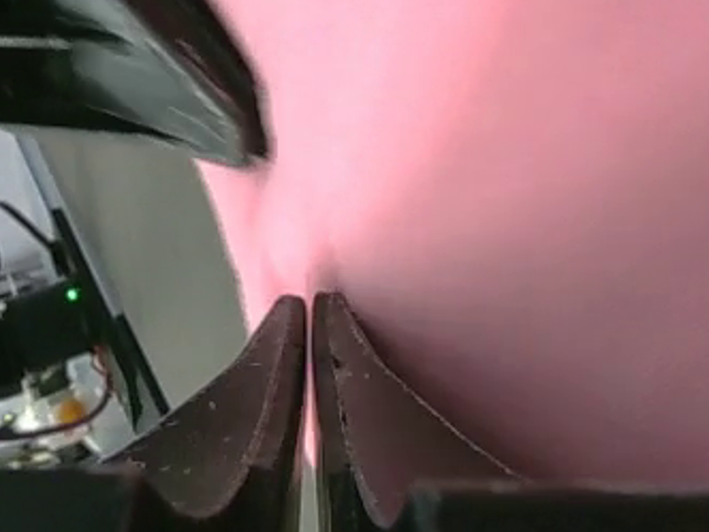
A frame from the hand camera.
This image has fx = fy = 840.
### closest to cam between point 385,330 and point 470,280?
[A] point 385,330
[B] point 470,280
[B]

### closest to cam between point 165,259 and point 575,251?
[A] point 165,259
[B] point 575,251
[B]

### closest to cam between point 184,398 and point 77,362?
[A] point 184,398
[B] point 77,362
[A]

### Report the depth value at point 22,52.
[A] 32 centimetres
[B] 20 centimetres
[B]

